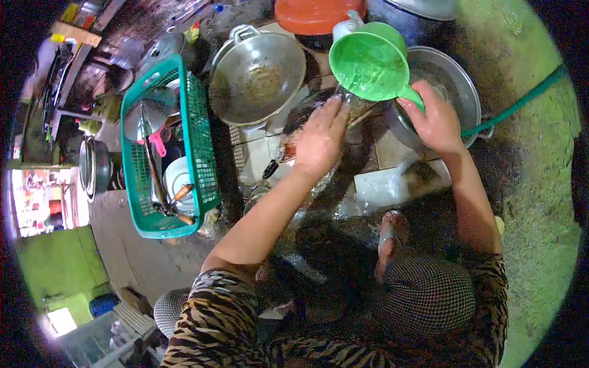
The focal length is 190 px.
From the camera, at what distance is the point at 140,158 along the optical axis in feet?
1.924

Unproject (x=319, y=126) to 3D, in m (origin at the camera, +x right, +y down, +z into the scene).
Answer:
(0.038, -0.096, 0.335)

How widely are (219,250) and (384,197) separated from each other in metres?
0.574

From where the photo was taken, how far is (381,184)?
2.126 feet

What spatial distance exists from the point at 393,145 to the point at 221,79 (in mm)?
722

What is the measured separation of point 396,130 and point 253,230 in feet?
1.991

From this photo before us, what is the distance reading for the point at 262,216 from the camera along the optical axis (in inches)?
12.30

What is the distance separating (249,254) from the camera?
29.3 centimetres

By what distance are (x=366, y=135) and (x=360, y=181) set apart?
0.174m

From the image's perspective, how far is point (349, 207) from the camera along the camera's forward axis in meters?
0.677

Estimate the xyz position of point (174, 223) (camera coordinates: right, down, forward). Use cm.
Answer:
(-45.4, 15.9, 57.0)

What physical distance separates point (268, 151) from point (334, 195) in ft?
1.011

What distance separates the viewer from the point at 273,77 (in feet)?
2.206

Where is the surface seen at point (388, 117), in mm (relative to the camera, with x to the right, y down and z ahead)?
(337, -235, 631)

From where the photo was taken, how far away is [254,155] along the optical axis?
2.413ft

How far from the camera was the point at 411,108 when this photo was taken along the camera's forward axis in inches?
10.04

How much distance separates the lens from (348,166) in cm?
67.7
